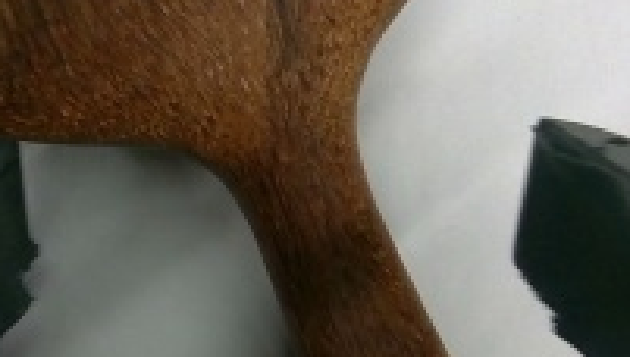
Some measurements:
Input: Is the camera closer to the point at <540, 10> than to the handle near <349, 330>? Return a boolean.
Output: False
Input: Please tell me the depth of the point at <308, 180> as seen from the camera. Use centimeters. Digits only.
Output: 7.9
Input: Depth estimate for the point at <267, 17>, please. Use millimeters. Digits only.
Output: 72
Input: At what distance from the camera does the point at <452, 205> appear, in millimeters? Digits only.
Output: 126
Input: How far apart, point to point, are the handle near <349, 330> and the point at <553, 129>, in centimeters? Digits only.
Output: 3.6
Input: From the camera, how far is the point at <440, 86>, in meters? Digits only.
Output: 0.124
